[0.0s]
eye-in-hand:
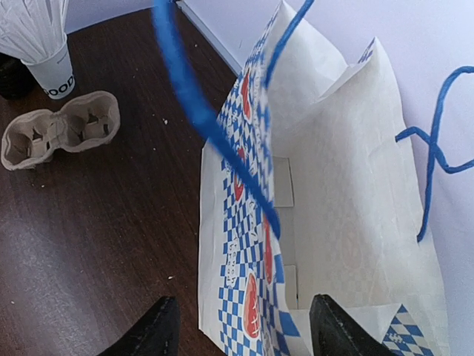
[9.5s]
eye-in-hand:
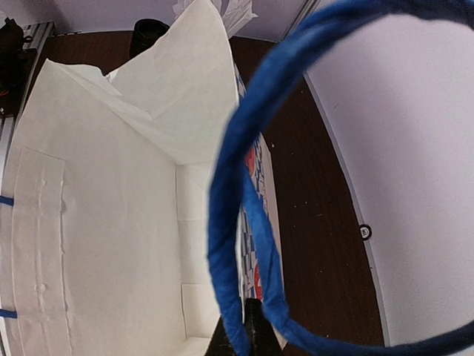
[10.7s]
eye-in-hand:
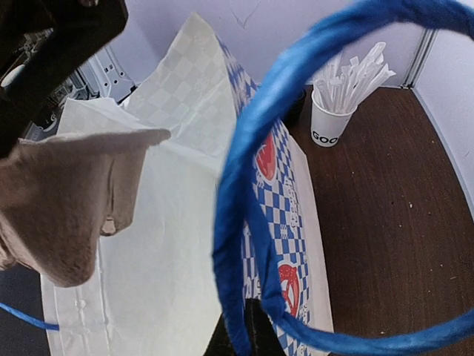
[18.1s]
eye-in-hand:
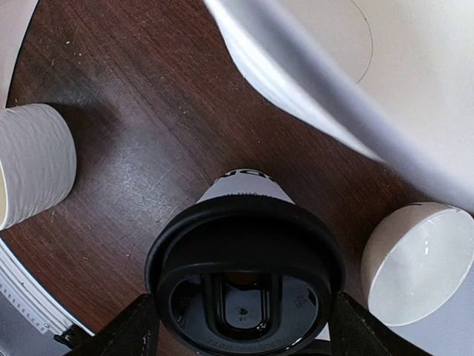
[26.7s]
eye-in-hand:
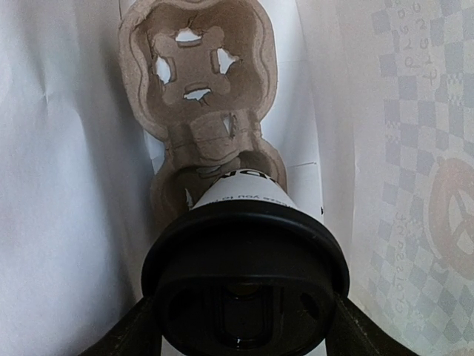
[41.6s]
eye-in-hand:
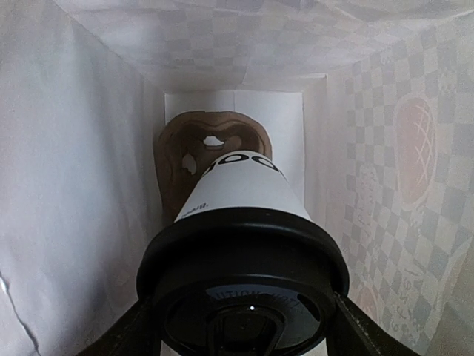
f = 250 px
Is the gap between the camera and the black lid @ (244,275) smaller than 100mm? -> Yes
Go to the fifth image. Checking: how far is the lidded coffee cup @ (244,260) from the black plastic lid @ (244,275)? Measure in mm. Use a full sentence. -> A string stretched from the lidded coffee cup @ (244,260) to the black plastic lid @ (244,275) would measure 6mm.
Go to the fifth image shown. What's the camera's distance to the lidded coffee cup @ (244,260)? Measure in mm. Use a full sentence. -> The distance between the camera and the lidded coffee cup @ (244,260) comes out to 76mm.
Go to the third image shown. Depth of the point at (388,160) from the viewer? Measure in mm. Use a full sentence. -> The point at (388,160) has a depth from the camera of 481mm.
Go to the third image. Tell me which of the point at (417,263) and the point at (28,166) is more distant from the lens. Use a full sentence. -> Comparing the point at (417,263) with the point at (28,166), the object at greater depth is the point at (417,263).
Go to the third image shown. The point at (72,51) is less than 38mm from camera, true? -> No
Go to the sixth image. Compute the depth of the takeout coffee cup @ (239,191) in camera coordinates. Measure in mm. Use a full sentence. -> Looking through the camera, the takeout coffee cup @ (239,191) is about 102mm away.
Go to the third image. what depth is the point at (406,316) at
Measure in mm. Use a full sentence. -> The z-distance from the camera to the point at (406,316) is 320mm.
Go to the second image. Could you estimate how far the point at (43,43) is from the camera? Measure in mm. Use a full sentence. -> Along the camera's viewing axis, the point at (43,43) is 430mm out.
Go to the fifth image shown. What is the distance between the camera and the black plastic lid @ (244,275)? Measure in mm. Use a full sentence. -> Seen from the camera, the black plastic lid @ (244,275) lies at a depth of 70mm.
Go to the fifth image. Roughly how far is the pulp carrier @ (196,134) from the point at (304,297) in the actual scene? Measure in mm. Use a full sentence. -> The distance separating the pulp carrier @ (196,134) and the point at (304,297) is roughly 126mm.
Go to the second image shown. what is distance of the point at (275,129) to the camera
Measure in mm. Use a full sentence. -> The point at (275,129) sits 548mm from the camera.
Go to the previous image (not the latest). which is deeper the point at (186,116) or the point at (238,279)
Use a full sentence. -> Of the pair the point at (186,116) and the point at (238,279), the one farther out is the point at (186,116).
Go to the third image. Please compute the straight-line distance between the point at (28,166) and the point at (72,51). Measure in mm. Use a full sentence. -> A string stretched from the point at (28,166) to the point at (72,51) would measure 43mm.
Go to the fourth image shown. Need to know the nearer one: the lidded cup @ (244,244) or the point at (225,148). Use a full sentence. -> Of the point at (225,148) and the lidded cup @ (244,244), the one nearer the lens is the lidded cup @ (244,244).
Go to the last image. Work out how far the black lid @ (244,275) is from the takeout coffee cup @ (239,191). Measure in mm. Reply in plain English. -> Straight-line distance, the black lid @ (244,275) to the takeout coffee cup @ (239,191): 42mm.
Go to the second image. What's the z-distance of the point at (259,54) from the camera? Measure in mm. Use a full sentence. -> The distance between the camera and the point at (259,54) comes out to 640mm.
